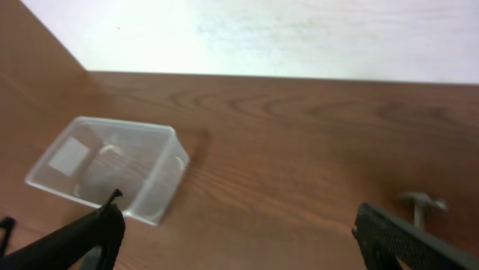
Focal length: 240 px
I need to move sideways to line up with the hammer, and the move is twenty-eight centimetres right.
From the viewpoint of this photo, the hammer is thirty-six centimetres away.
